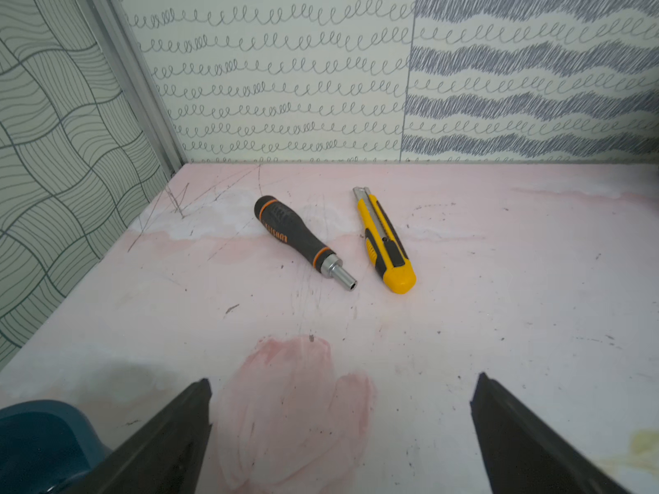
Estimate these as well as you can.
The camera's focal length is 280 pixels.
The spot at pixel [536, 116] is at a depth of 39 centimetres.
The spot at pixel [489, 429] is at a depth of 9 centimetres.
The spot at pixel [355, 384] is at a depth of 21 centimetres.
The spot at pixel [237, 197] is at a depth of 39 centimetres.
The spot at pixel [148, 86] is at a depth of 42 centimetres.
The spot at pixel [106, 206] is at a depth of 39 centimetres.
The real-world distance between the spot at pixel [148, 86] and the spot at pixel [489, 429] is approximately 54 centimetres.
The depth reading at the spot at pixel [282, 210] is 31 centimetres.
